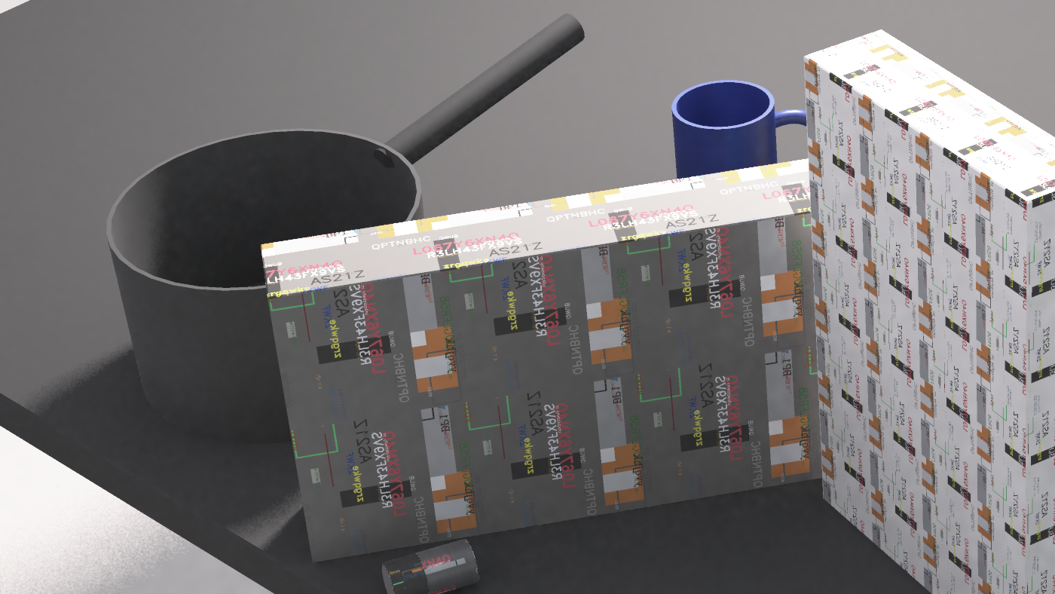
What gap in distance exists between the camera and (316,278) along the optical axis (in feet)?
4.921

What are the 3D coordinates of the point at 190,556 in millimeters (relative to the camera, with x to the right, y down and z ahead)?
(-384, 295, 3092)

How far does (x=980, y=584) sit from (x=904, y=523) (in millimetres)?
70

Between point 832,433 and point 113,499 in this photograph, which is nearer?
point 832,433

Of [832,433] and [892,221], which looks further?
[832,433]

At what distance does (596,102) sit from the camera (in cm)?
203.2

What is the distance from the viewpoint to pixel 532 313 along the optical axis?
4.980ft

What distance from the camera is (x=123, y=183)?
199.5 cm

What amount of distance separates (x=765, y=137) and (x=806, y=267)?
306 mm

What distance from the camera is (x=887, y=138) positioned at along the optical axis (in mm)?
1386

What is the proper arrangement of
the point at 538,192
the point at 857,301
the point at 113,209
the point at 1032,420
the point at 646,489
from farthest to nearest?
the point at 538,192
the point at 113,209
the point at 646,489
the point at 857,301
the point at 1032,420

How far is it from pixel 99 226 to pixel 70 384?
8.03 inches

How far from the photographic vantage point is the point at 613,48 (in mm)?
2105

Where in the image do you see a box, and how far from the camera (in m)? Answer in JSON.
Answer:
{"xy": [549, 359], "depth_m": 1.536}

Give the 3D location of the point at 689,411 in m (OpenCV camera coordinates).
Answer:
(0.093, 0.066, 1.569)

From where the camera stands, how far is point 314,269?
59.38 inches

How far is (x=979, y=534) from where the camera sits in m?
1.437

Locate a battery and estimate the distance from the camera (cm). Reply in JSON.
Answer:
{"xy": [432, 570], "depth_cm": 153.3}

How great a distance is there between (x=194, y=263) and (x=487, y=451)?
343mm
